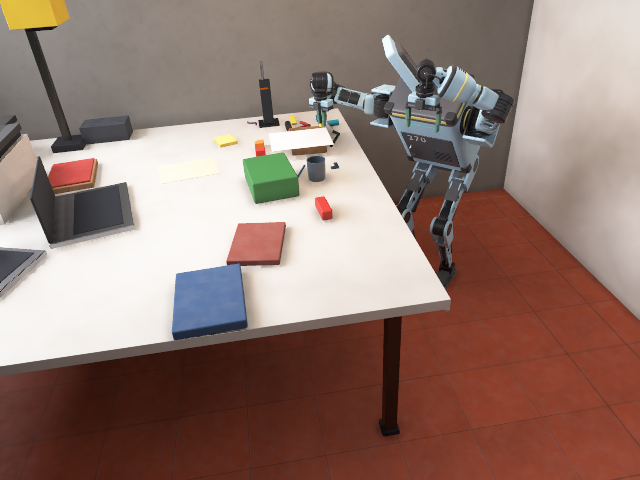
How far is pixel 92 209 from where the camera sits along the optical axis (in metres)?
2.14

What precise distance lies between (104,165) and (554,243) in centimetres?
264.9

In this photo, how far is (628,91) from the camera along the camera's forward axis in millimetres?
2384

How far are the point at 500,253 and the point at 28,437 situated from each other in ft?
8.60

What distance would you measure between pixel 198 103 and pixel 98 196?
3.494ft

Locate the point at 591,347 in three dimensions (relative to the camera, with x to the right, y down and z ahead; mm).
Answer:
(1287, 509, 2379)

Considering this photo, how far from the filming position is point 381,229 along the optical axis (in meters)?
1.93

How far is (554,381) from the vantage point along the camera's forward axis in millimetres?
2223

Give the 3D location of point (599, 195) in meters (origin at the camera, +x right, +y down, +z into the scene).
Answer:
(1.496, -0.238, 2.687)

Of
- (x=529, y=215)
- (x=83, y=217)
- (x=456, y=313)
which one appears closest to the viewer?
(x=83, y=217)

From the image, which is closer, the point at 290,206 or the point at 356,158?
the point at 290,206

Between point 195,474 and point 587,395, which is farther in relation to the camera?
point 587,395

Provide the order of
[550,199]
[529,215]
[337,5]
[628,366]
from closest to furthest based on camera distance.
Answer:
[628,366]
[337,5]
[550,199]
[529,215]

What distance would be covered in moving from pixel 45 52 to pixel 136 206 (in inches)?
50.48

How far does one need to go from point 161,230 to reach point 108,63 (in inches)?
55.26

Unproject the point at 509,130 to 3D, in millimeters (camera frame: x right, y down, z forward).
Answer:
(1318, -761, 3491)

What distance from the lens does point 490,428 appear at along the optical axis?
2.04 metres

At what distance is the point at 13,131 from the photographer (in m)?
2.27

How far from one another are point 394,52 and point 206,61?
1.38 metres

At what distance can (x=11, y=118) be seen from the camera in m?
2.62

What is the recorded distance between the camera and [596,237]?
2.76 meters

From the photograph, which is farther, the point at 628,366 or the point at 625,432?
the point at 628,366

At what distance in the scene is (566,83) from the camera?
2840 millimetres
